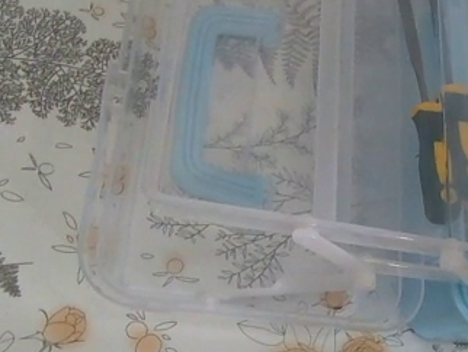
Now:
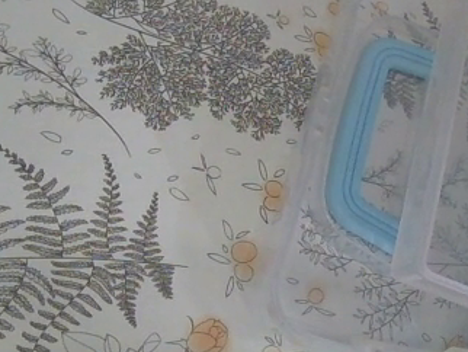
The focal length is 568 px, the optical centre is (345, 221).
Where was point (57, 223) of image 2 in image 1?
out of view
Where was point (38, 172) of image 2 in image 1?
out of view
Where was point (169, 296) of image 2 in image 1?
[16, 293]
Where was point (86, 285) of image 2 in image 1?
out of view
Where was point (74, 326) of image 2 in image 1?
out of view
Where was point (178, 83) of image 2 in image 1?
out of view
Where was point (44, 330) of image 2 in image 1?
out of view
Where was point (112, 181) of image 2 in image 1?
out of view
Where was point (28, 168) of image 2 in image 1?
out of view
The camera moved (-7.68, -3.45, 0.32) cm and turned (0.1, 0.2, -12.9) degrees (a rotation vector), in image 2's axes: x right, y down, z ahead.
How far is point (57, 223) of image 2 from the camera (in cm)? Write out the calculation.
Match in image 1: out of view, so can't triangulate
Estimated depth ~ 24.3 cm
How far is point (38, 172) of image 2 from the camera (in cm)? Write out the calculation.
Match in image 1: out of view, so can't triangulate
Estimated depth ~ 24.3 cm
